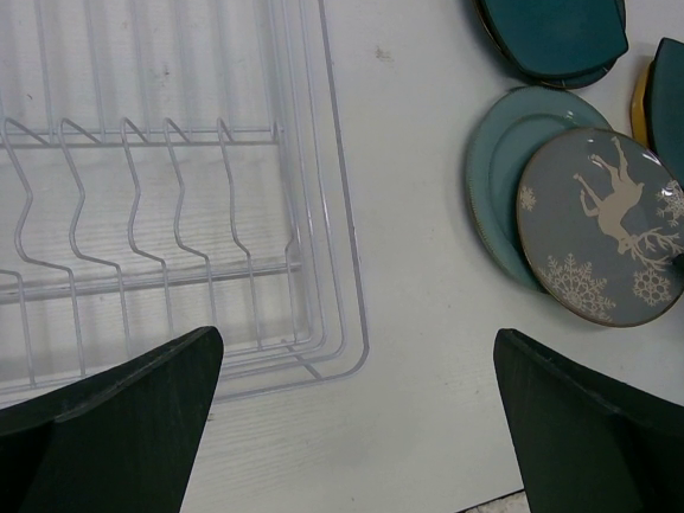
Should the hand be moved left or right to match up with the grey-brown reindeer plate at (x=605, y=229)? right
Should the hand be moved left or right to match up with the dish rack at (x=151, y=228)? left
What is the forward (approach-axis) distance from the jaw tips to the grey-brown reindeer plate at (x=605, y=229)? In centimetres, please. 27.6 centimetres
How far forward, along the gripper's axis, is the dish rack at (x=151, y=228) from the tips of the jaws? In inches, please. 6.8 inches
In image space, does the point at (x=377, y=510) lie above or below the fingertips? below
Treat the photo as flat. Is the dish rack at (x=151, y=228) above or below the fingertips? above
